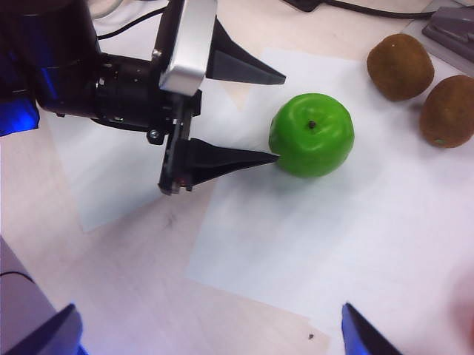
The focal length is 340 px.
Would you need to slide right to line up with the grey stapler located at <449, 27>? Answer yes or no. yes
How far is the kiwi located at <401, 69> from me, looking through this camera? I'd estimate 34.5 centimeters.
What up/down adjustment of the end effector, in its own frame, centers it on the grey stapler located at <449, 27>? You need 2.6 centimeters up.
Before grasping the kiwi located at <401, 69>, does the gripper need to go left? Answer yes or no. no
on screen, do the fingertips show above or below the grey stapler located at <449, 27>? In the picture, the fingertips are below the grey stapler located at <449, 27>.
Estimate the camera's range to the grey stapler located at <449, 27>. Close to 38.5 centimeters.
